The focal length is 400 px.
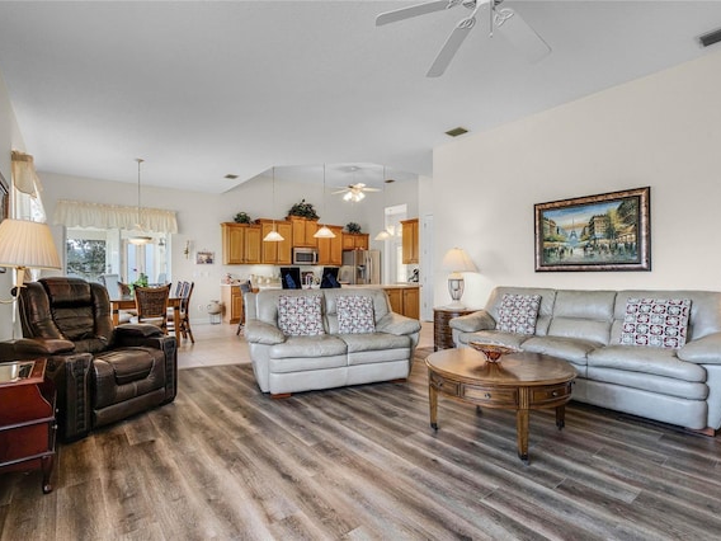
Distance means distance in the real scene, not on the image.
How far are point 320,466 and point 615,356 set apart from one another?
2301mm

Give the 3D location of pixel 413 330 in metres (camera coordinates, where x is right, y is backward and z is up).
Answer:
(0.53, -4.03, -0.61)

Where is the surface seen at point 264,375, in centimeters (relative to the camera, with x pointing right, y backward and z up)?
(-86, -360, -94)

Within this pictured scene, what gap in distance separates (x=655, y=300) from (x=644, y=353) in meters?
0.68

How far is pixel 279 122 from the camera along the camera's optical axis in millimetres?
4659

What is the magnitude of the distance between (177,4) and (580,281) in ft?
14.1

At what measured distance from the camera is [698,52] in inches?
130

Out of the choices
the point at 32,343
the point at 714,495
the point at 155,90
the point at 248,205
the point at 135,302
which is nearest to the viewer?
the point at 714,495

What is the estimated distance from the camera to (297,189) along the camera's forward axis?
9.40m

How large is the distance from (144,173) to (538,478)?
7.28 m

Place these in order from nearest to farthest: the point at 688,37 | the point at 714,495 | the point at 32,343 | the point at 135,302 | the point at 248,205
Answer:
the point at 714,495 → the point at 32,343 → the point at 688,37 → the point at 135,302 → the point at 248,205

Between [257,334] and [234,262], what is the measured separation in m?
5.30

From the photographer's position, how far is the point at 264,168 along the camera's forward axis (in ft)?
21.7

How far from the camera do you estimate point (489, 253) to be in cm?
510

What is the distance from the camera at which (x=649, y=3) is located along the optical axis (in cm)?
266

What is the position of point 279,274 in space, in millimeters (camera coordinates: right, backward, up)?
(-1842, -9186, -102)

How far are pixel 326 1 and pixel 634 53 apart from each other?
256 centimetres

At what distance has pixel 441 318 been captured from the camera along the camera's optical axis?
508cm

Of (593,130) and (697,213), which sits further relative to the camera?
(593,130)

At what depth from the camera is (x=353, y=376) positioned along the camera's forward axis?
375 centimetres

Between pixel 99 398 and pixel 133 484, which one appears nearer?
pixel 133 484

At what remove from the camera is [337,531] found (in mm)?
1740

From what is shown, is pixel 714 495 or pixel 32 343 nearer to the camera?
pixel 714 495
